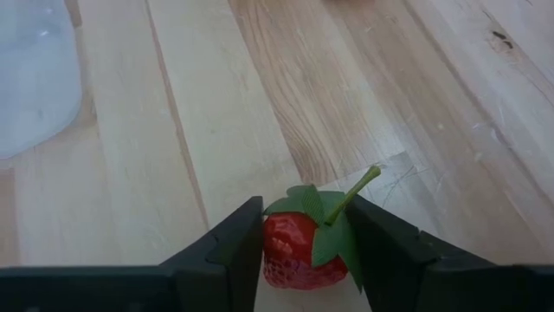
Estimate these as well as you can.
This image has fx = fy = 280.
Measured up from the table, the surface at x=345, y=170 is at 0.0cm.
